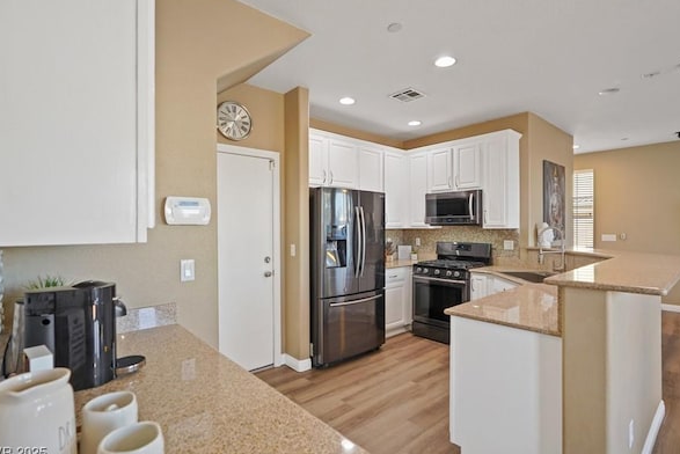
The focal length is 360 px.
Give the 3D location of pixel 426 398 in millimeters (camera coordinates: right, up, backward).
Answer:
(687, -1353, -2839)

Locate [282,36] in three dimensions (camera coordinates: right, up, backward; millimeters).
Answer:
(-369, 1221, -2291)

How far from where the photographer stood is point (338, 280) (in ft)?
11.6

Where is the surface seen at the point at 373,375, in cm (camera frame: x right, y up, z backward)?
(31, -136, -331)

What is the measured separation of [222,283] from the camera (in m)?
3.23

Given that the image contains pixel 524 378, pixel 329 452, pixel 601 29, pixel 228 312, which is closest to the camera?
pixel 329 452

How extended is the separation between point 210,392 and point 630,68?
12.4 feet

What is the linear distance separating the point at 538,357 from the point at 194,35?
2430 mm

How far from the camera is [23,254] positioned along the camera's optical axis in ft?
5.23

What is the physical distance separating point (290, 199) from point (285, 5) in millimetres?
1745

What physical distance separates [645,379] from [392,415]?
159 cm

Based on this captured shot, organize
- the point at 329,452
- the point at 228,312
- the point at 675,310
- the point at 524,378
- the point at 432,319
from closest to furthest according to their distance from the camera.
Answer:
the point at 329,452 < the point at 524,378 < the point at 228,312 < the point at 432,319 < the point at 675,310

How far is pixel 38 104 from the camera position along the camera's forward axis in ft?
2.95

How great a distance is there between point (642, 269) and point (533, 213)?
246 centimetres

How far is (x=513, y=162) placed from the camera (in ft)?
13.0

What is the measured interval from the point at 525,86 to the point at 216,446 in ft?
12.0

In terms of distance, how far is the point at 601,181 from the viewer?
620cm

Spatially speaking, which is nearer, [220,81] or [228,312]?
[220,81]

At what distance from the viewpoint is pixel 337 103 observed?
3.80m

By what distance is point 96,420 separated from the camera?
2.42 ft

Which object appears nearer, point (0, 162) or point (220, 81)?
point (0, 162)

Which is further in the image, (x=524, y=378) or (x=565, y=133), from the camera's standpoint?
(x=565, y=133)

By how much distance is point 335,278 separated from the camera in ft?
11.5
